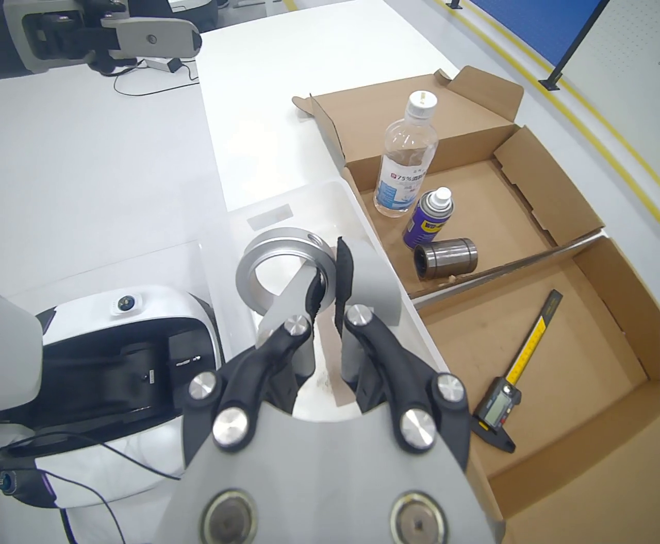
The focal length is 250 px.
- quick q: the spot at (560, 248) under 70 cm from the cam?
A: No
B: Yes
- B
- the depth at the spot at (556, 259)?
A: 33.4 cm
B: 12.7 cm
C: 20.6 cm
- A
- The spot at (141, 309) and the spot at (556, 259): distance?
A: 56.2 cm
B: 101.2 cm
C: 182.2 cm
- B
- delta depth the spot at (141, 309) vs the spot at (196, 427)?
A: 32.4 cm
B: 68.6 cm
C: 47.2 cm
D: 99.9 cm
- B
